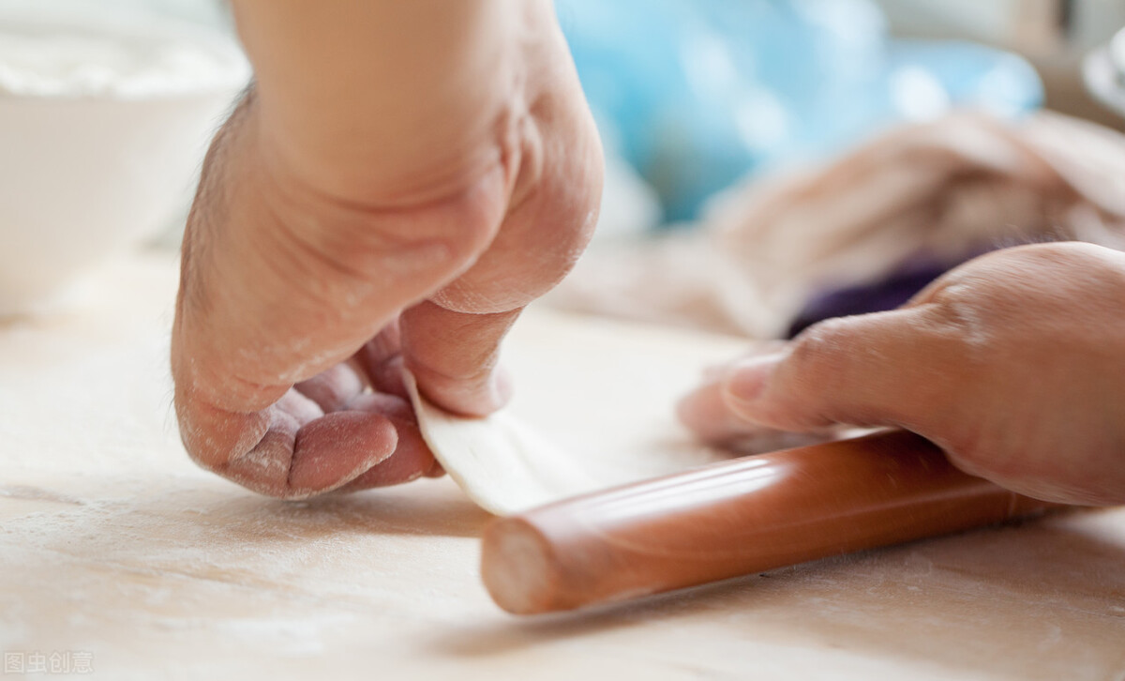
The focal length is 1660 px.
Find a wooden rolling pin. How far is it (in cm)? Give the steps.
Position in the image: (737, 522)
Endpoints: (480, 570), (1047, 503)
Apparent size = √((1047 - 480)² + (570 - 503)²) = 571 px
Physical size ≈ 14.5 cm
Depth = focal length × physical size / apparent size = 1660 × 14.5 / 571 = 42.2 cm
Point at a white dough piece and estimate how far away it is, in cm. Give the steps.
Position in the image: (499, 458)
Endpoints: (411, 400), (604, 485)
Apparent size = √((604 - 411)² + (485 - 400)²) = 211 px
Physical size ≈ 6.1 cm
Depth = focal length × physical size / apparent size = 1660 × 6.1 / 211 = 48.0 cm
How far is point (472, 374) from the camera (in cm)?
47.0
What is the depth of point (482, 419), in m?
0.489
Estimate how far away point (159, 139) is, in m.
0.642
